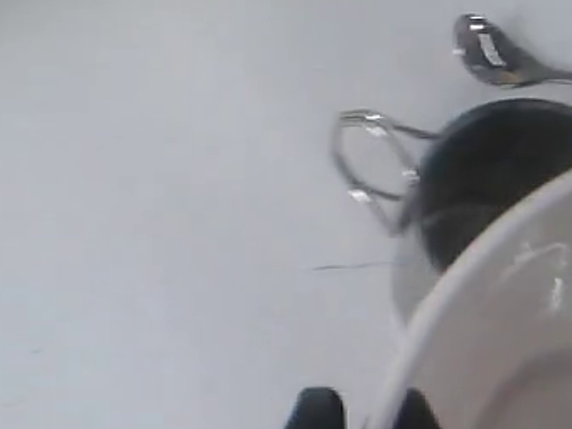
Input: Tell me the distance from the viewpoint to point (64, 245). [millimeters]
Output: 308
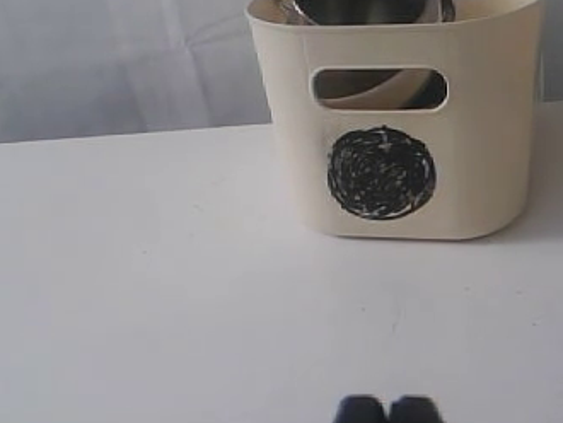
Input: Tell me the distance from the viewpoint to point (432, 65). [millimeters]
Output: 447
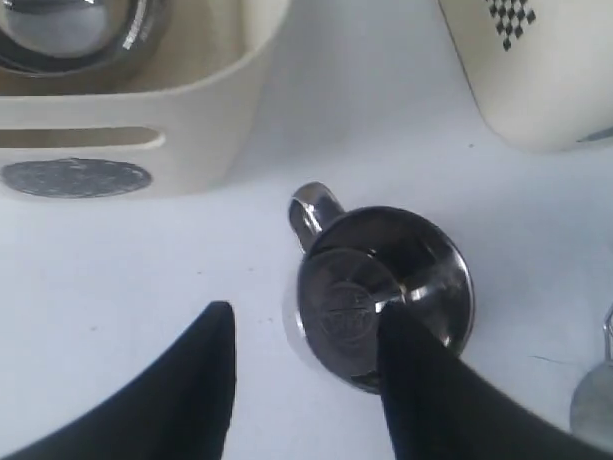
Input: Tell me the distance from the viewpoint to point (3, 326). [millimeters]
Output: 263
